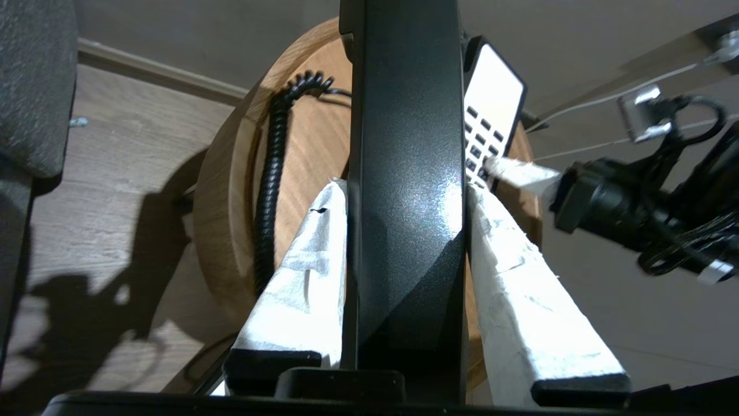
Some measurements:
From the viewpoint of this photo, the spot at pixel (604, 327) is 0.89 meters away.
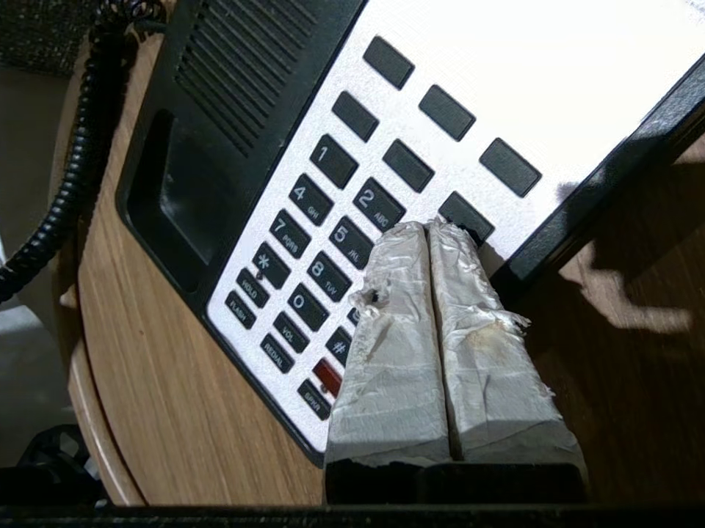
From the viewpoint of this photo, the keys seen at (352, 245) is 0.16 meters away.
